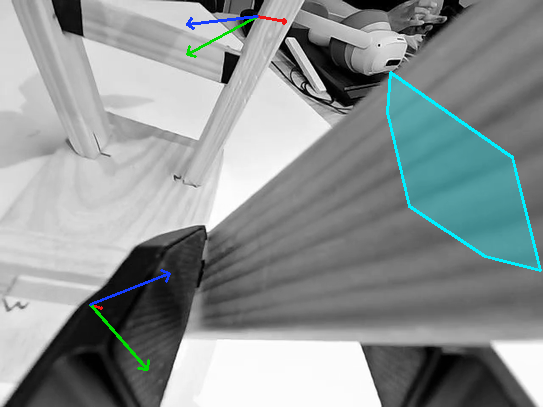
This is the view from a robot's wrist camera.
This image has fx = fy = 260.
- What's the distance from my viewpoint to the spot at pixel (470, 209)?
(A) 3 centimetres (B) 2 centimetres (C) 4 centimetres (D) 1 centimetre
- (C)
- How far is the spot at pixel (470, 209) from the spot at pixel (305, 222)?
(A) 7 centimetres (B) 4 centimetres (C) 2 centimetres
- (B)
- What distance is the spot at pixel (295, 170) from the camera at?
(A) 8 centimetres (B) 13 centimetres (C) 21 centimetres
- (A)
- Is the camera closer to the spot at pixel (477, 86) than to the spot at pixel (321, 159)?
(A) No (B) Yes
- (B)
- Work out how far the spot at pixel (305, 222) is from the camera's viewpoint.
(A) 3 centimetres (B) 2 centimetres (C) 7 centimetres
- (C)
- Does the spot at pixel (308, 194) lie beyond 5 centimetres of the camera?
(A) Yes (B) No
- (A)
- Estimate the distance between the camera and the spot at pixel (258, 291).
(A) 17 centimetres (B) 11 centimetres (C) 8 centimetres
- (C)
